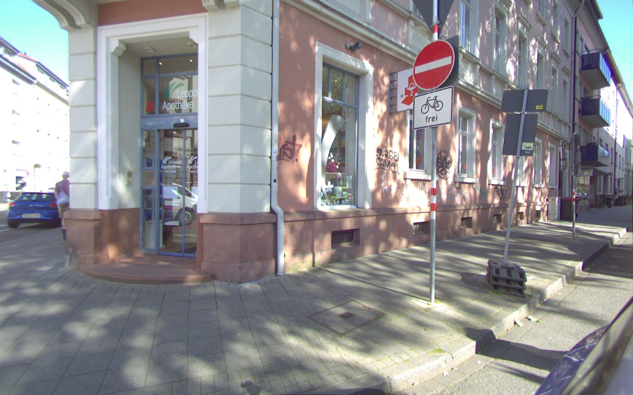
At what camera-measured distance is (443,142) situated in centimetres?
855

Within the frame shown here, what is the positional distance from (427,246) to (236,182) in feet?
15.9

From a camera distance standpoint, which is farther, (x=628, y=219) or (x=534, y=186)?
(x=628, y=219)

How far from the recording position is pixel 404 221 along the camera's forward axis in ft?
23.9

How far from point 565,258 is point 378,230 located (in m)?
4.07

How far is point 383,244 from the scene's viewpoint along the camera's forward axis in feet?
22.1

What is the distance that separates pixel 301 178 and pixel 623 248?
392 inches

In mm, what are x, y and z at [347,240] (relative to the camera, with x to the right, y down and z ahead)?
(695, 898, 6492)

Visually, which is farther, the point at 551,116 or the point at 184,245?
the point at 551,116

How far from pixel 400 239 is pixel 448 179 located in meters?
2.71

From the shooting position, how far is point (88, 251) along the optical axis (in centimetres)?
519

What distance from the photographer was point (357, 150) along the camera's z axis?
21.6 ft

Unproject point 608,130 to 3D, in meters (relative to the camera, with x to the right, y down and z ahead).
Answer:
(25.43, -5.26, 28.09)

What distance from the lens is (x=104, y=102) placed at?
5186 millimetres

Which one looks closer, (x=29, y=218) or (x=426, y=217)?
(x=426, y=217)

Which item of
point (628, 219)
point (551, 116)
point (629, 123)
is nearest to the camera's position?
point (551, 116)

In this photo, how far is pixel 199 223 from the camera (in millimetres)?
4728

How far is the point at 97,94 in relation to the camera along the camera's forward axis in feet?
17.1

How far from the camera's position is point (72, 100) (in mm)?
5275

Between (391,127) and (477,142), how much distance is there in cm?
454

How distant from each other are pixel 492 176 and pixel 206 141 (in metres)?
9.64

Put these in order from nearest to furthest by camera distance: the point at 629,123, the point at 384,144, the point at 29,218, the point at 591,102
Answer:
the point at 384,144, the point at 29,218, the point at 591,102, the point at 629,123

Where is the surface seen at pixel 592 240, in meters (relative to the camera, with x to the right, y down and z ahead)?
(8.18, 1.31, 9.54)
